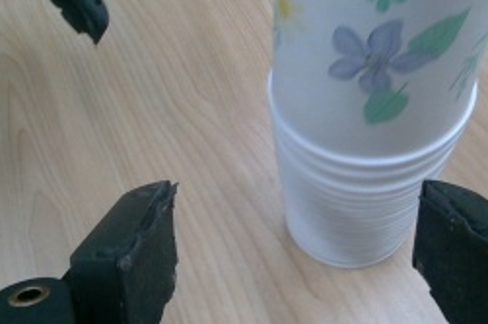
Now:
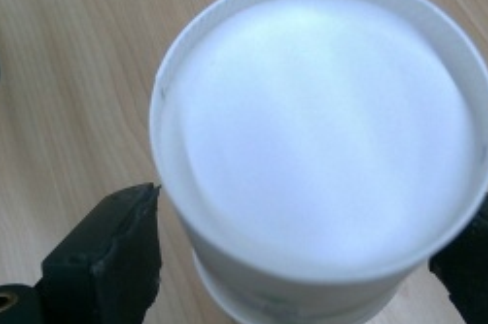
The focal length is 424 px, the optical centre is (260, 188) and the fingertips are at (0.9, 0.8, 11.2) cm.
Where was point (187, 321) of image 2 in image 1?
[250, 268]
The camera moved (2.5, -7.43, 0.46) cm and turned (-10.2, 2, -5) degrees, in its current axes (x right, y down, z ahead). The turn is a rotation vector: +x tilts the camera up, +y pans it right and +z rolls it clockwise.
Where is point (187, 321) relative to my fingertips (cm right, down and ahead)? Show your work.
In image 1: (250, 268)
Lens distortion: small
Corrected for the turn = (250, 268) rotated by (10.2, -2, 5) degrees = (232, 190)
Shift in y = 190 - 321 = -131 px
Pixels from centre = 190 - 188 = 2 px
Depth = (focal length * move down - pixels from centre * move ahead) / shift = (424 * (-7.43) - 2 * 0.46) / (-131) = (-3150.32 - 0.92) / (-131) = -3151.24 / (-131) = 24.1 cm
Right of the camera = (x - centre x) * depth / focal length = (187 - 260) * 24.1 / 424 = -4.1 cm
Down from the camera = (y - centre y) * depth / focal length = (321 - 188) * 24.1 / 424 = 7.6 cm
From the fingertips = (right, down, depth) - fingertips = (-4.1, 7.6, 24.1) - (0.9, 0.8, 11.2) = (-5.0, 6.8, 12.9) cm
Between the fingers? no
